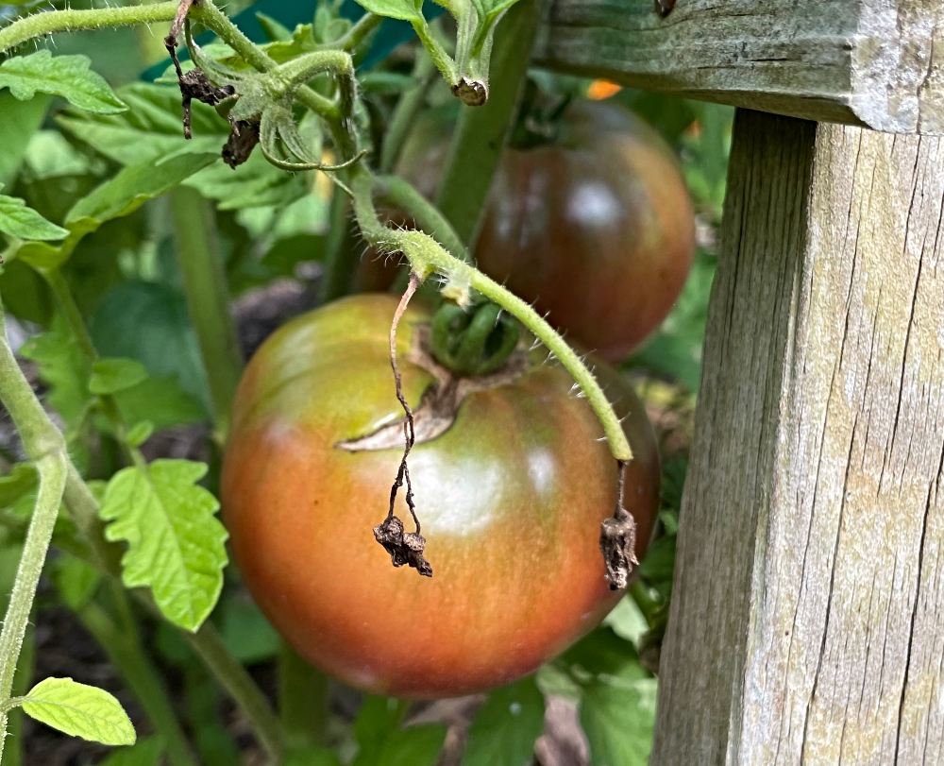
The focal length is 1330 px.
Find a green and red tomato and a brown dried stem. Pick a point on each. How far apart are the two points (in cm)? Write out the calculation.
Green and red tomato: pixel (463, 495), depth: about 26.1 cm
Brown dried stem: pixel (394, 527), depth: about 22.1 cm
Difference in the image plane: about 1.2 cm
Depth difference = 26.1 - 22.1 = 4.0 cm
Total distance = sqrt(difference in the image plane^2 + depth difference^2) = sqrt(1.2^2 + 4.0^2) = 4.2 cm
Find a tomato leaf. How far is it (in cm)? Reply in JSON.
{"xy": [169, 537], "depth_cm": 27.1}
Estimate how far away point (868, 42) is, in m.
0.20
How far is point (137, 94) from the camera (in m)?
0.29
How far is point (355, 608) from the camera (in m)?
0.26
